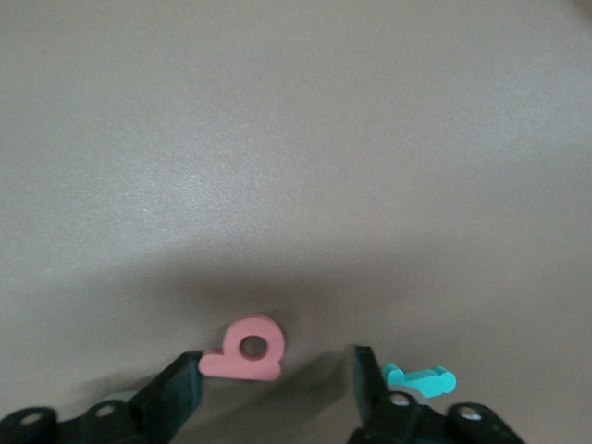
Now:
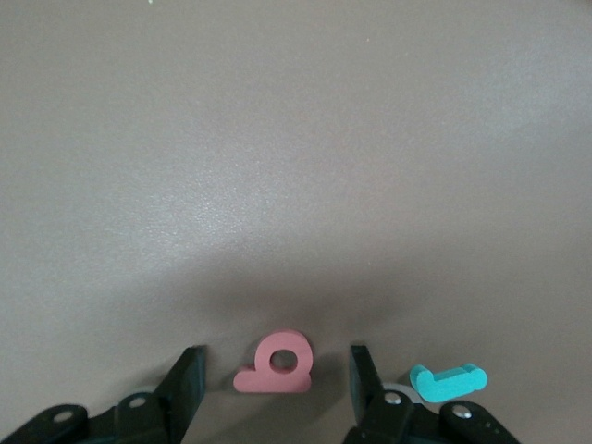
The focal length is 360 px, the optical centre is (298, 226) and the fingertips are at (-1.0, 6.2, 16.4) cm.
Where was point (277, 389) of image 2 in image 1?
[245, 376]
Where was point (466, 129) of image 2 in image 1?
[463, 134]
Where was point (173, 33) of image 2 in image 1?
out of view
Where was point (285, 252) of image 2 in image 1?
[269, 236]
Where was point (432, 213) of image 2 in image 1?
[420, 213]
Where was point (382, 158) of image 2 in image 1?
[377, 152]
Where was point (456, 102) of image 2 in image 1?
[456, 105]
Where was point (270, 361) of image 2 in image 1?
[240, 346]
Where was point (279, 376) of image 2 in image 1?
[248, 362]
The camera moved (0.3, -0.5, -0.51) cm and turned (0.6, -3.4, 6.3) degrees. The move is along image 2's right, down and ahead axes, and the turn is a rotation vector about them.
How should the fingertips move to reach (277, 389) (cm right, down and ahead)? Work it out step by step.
Same point in image 1: (245, 376)
Lens distortion: small
With the camera's turn undone = (245, 376) rotated by (-0.6, 3.4, -6.3) degrees = (283, 383)
Disparity in x = 283 - 277 = 6 px, too small to triangulate
Depth ≈ 15.0 cm
Right of the camera = (x - centre x) · depth / focal length = (277 - 298) · 15.0 / 360 = -0.9 cm
Down from the camera = (y - centre y) · depth / focal length = (389 - 226) · 15.0 / 360 = 6.8 cm
Offset = (right, down, depth) - fingertips = (-0.9, 6.8, 15.0) - (-1.0, 6.2, 16.4) = (0.1, 0.6, -1.4) cm
Between the fingers? yes
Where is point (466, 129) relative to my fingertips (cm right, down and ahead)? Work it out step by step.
Same point in image 1: (463, 134)
Lens distortion: small
With the camera's turn undone = (463, 134) rotated by (-0.6, 3.4, -6.3) degrees = (478, 116)
Disparity in y = 116 - 129 = -13 px
Pixels from centre = 116 - 226 = -110 px
Depth = (focal length · move down - pixels from centre · move ahead) / disparity = (360 · (-0.5) - (-110) · (-0.51)) / (-13) = (-180 - 56.1) / (-13) = -236.1 / (-13) = 18.2 cm
Right of the camera = (x - centre x) · depth / focal length = (466 - 298) · 18.2 / 360 = 8.5 cm
Down from the camera = (y - centre y) · depth / focal length = (129 - 226) · 18.2 / 360 = -4.9 cm
Offset = (right, down, depth) - fingertips = (8.5, -4.9, 18.2) - (-1.0, 6.2, 16.4) = (9.5, -11.1, 1.8) cm
Between the fingers? no
